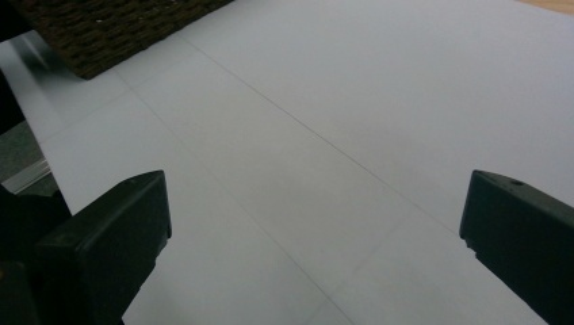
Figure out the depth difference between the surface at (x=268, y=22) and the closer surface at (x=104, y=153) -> About 9.8 cm
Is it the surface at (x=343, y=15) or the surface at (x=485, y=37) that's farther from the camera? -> The surface at (x=343, y=15)
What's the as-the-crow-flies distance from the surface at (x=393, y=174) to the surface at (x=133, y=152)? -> About 23.5 cm
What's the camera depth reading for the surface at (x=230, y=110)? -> About 29.5 cm
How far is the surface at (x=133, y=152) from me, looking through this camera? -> About 27.8 cm
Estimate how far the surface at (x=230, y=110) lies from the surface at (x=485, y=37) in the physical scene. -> About 28.3 cm
